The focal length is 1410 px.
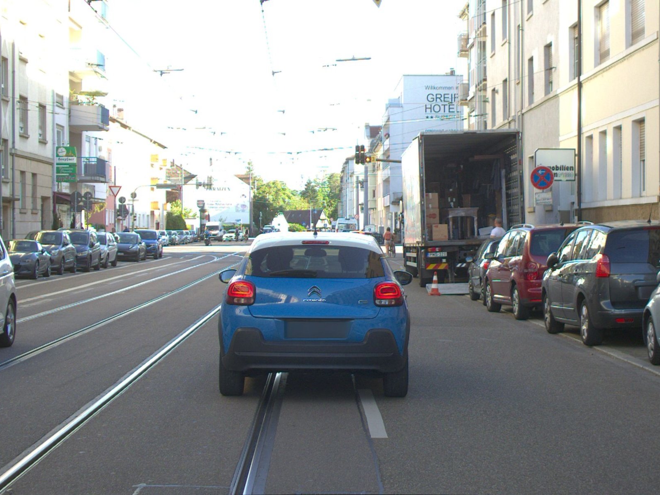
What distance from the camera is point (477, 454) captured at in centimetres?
959

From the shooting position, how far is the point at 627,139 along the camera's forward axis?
1367 inches

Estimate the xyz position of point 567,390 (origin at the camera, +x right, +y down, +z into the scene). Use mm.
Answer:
(2252, 1348, 13384)

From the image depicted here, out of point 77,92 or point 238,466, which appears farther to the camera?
point 77,92

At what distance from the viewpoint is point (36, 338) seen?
62.5 ft

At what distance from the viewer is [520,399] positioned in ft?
41.3

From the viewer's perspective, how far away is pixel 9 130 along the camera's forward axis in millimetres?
56064

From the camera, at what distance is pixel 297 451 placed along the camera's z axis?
9.58m

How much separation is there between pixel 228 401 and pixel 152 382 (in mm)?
1809

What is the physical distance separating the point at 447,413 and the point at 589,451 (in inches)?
86.2

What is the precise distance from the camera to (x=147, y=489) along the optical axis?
26.7 ft

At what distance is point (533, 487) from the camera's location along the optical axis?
838 cm

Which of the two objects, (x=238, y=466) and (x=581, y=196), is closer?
(x=238, y=466)

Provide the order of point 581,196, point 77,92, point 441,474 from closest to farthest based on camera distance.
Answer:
point 441,474, point 581,196, point 77,92

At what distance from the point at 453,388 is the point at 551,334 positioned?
735cm

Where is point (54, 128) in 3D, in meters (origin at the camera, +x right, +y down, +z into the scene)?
(-12.88, -5.56, 66.27)

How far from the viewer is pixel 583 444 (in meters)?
9.99

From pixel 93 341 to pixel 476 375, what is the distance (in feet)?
19.7

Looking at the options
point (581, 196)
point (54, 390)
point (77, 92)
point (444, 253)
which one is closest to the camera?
point (54, 390)

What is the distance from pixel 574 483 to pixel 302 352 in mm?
3822

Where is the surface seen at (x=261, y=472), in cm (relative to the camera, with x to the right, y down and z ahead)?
(-43, 141, 894)

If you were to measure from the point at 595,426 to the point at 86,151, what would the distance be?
59.8m

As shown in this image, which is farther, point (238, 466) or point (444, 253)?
point (444, 253)
